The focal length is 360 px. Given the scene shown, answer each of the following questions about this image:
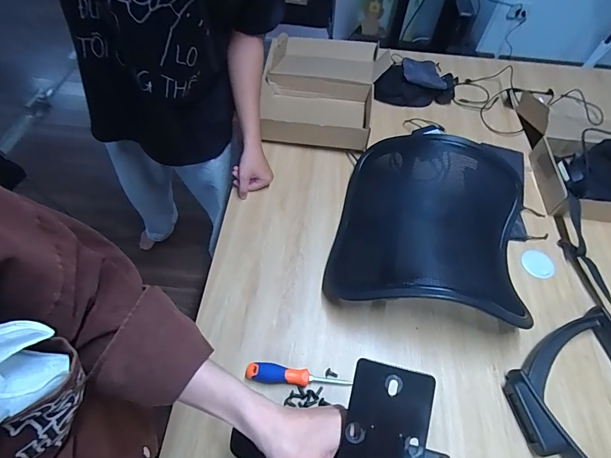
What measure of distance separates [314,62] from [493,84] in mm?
592

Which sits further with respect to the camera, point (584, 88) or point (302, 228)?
point (584, 88)

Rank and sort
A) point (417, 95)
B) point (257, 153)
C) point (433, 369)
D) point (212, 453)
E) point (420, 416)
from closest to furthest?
point (420, 416) → point (212, 453) → point (433, 369) → point (257, 153) → point (417, 95)

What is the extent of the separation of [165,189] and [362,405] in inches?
49.59

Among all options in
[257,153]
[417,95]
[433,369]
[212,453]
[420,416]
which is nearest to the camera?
[420,416]

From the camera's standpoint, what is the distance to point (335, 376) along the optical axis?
634 mm

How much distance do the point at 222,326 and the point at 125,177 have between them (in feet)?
2.684

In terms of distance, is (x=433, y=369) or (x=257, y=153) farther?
(x=257, y=153)

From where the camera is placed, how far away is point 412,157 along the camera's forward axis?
863 millimetres

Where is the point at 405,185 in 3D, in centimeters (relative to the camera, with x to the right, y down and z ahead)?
(24.5, -10.6, 86.8)

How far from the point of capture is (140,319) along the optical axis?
1.157 ft

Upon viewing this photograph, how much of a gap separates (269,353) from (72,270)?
1.402 feet

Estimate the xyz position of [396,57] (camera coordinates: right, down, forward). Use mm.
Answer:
(312, -588, 1216)

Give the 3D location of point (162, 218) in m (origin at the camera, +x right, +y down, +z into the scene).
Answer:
(-0.610, -0.046, 1.520)

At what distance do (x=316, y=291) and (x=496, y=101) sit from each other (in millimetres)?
869

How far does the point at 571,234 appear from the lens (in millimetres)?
817

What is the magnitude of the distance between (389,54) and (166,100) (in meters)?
0.770

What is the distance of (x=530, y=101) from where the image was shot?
1.079 metres

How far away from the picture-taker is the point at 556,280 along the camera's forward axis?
0.773 meters

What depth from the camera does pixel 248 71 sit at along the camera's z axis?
79.3 cm

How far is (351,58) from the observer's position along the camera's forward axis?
3.874 ft

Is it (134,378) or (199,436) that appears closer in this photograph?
(134,378)

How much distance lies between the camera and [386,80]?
1.046 meters
